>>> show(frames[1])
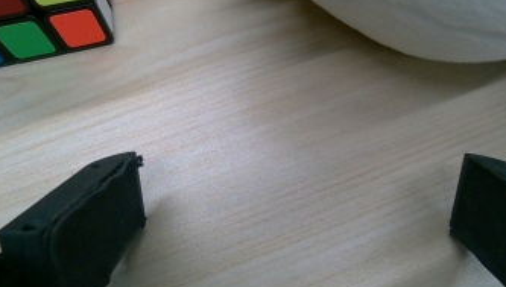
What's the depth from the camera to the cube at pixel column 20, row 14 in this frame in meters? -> 0.112
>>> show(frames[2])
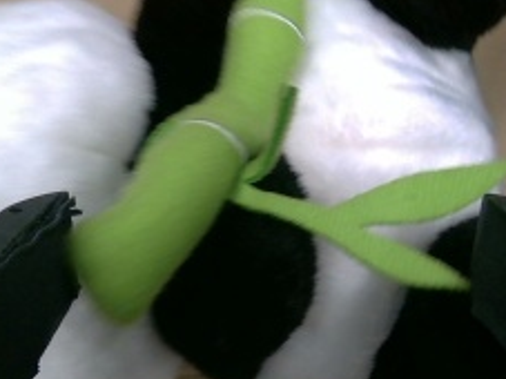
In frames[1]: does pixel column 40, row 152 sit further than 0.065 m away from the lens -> Yes.
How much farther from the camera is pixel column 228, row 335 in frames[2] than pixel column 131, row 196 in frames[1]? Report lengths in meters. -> 0.035
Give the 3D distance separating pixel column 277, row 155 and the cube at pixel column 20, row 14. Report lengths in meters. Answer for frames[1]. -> 0.096
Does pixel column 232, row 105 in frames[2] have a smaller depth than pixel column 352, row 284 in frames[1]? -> No.
